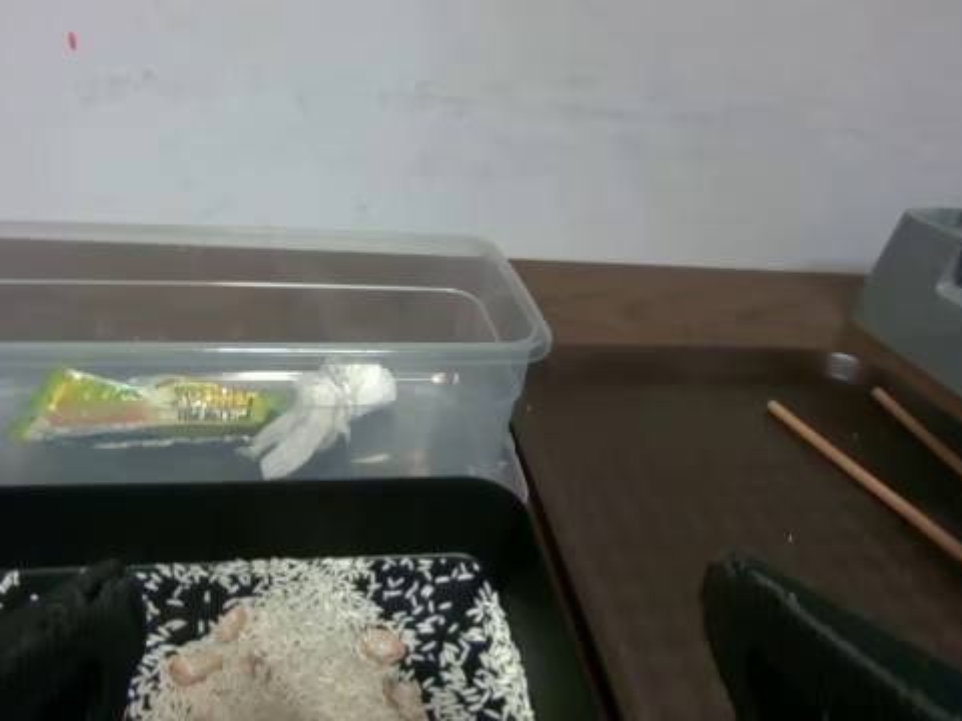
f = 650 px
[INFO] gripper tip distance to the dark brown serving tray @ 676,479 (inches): 12.1
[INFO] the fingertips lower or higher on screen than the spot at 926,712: higher
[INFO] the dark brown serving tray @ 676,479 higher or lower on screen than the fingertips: higher
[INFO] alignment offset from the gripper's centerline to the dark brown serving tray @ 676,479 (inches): 5.7 to the right; 5.8 down
